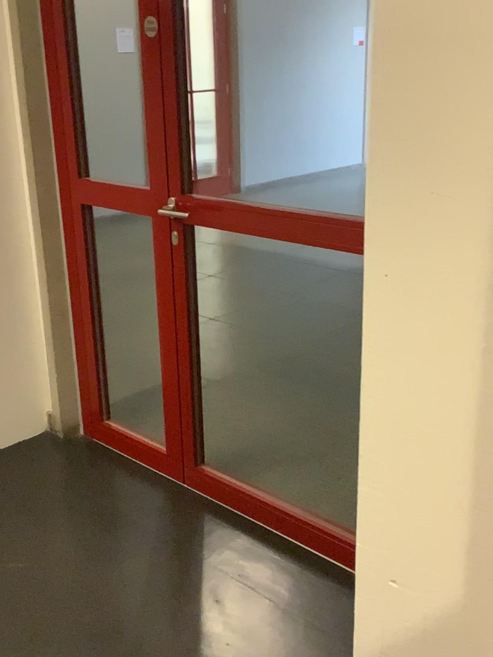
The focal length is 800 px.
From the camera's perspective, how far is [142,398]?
370cm

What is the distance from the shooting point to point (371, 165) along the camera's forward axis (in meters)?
1.36

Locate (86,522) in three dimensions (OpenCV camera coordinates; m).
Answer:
(-0.55, 0.67, 2.75)

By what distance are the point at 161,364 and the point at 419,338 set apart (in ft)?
5.16

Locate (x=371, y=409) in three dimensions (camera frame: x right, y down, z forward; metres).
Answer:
(0.23, 0.15, 1.46)

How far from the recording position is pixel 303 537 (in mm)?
2540

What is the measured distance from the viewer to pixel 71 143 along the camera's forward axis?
288cm

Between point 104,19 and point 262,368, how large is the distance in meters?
1.79

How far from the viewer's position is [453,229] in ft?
4.11

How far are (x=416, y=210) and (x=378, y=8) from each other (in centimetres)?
32

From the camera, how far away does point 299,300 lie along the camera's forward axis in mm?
4960

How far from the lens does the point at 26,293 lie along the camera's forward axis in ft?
10.5

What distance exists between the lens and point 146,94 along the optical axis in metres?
2.59

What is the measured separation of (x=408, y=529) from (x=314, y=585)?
1.00 metres

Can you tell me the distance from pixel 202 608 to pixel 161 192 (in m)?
1.30

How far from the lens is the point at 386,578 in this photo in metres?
1.55

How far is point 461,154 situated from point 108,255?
2.51 metres

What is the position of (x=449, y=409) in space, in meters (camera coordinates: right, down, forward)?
(0.34, 0.14, 1.35)
